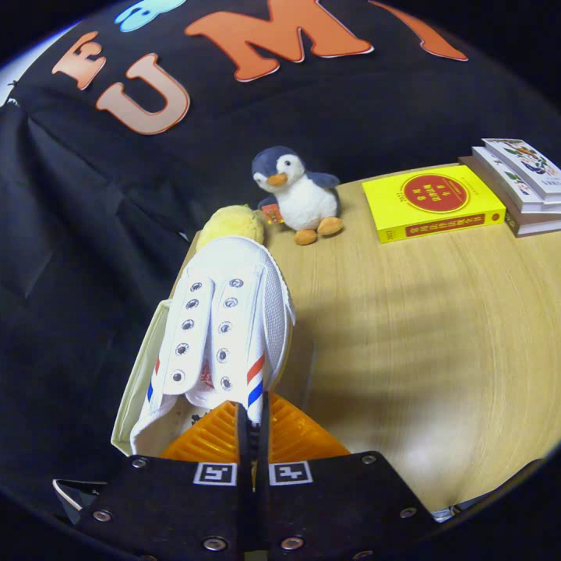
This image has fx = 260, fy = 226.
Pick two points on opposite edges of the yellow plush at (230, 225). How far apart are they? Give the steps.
Physical size ≈ 12.6 cm
Edge pixels: (202, 228), (261, 223)
Size in pixels = sqrt((261 - 202)^2 + (228 - 223)^2) = 59 px
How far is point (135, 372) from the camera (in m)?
0.32
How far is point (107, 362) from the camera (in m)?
0.76
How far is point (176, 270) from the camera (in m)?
1.04
